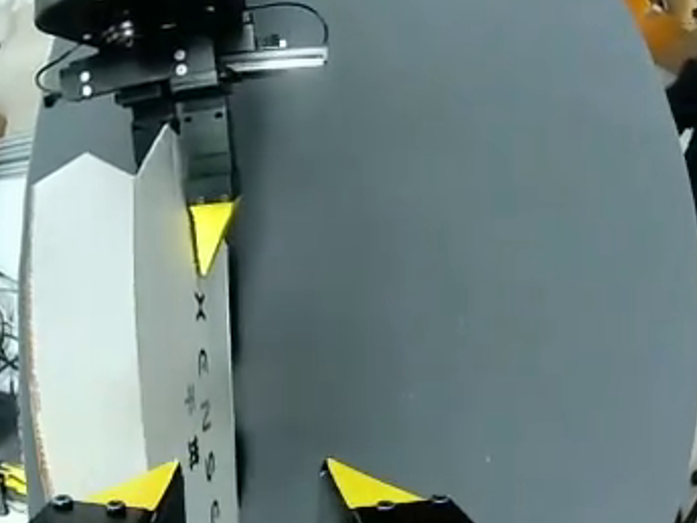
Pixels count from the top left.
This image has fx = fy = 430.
- How do pixel (x=171, y=384) and pixel (x=185, y=264) compare, which is closer to the camera? Reply in plain English.
- Between pixel (x=171, y=384) and pixel (x=185, y=264), the one more in the foreground is pixel (x=171, y=384).
- Need the closer of pixel (x=227, y=157) and pixel (x=323, y=250) to the camera. Reply in plain English.
- Looking at pixel (x=227, y=157) and pixel (x=323, y=250), the camera sits closer to pixel (x=227, y=157).
- If you measured straight from pixel (x=296, y=1) to pixel (x=171, y=384) with a ruler, what would you get in centimetres? Reply in plain English.
- The direct distance between pixel (x=296, y=1) and pixel (x=171, y=384) works out to 35.1 cm.
- Tell me if pixel (x=296, y=1) is farther away than pixel (x=337, y=378). Write 1 for yes and 0 for no.
- 1
- What's the range from the camera to pixel (x=483, y=365) in centimetres? Reply in plain English.
- Seen from the camera, pixel (x=483, y=365) lies at a depth of 31.4 cm.
- distance pixel (x=483, y=365) and pixel (x=227, y=157)
In centimetres, please. Reply in plain English.
- As the crow flies, pixel (x=483, y=365) to pixel (x=227, y=157) is 24.2 cm.
